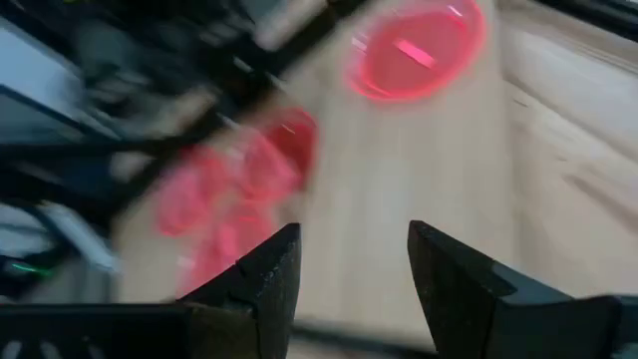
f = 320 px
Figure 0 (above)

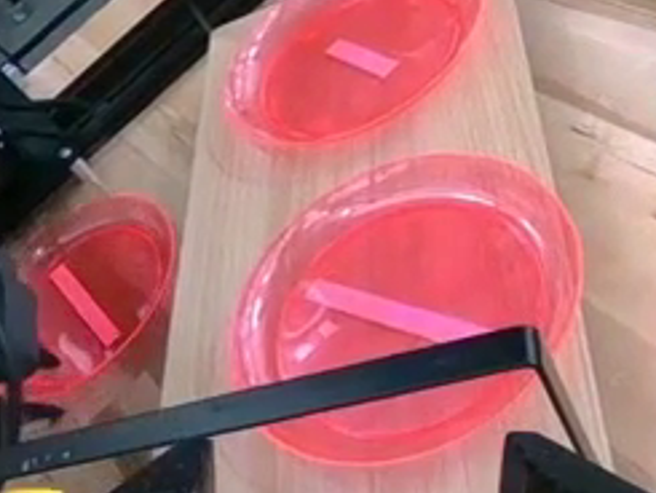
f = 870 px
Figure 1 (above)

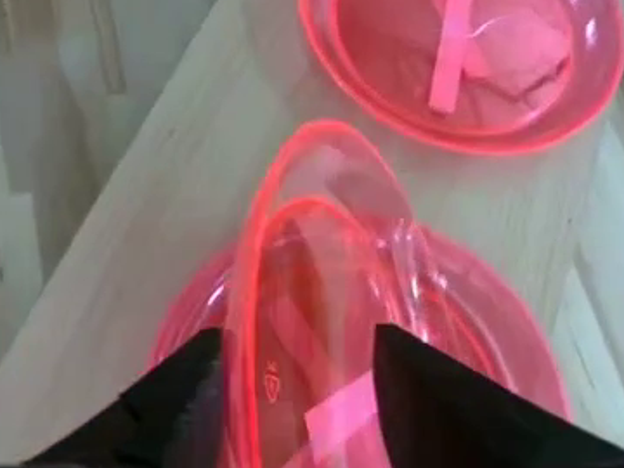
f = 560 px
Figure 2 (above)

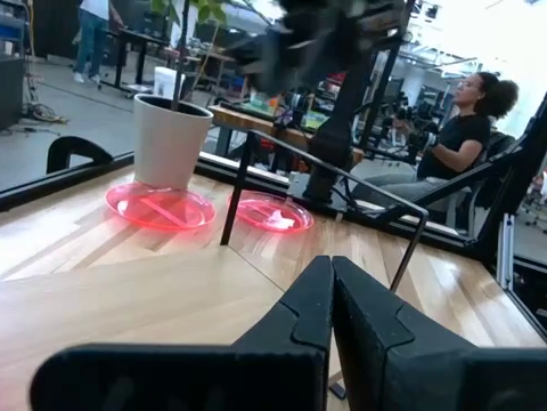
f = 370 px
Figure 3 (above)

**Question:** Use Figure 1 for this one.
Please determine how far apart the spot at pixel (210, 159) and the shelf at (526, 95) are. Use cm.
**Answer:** 18.3 cm or so.

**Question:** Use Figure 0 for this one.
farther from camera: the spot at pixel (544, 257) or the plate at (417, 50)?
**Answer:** the plate at (417, 50)

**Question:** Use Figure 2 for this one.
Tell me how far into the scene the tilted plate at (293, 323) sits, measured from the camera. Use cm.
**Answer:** The camera is 21.5 cm from the tilted plate at (293, 323).

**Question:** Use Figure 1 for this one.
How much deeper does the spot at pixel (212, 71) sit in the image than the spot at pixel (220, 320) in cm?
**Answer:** It's 15.0 cm farther away.

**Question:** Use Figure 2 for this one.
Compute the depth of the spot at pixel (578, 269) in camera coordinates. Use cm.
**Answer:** The spot at pixel (578, 269) sits about 31.2 cm away.

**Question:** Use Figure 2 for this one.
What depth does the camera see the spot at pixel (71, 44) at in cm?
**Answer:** Roughly 30.3 cm from the viewpoint.

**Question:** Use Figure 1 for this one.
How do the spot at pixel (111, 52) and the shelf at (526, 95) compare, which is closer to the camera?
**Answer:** Should be the shelf at (526, 95).

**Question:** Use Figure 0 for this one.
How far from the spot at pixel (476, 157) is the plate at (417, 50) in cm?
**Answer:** It's about 15.9 cm.

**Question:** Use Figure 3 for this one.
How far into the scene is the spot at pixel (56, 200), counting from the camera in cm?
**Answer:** 52.6 cm.

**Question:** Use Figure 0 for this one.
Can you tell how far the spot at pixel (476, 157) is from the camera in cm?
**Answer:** Approximately 28.8 cm.

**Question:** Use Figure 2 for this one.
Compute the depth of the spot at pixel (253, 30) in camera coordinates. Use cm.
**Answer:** Close to 27.1 cm.

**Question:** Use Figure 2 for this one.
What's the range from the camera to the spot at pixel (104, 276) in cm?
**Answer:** About 21.5 cm.

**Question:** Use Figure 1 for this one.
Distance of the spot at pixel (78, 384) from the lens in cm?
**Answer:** Roughly 51.3 cm.

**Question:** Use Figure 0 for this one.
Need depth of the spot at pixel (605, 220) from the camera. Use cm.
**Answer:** I'd estimate 26.1 cm.

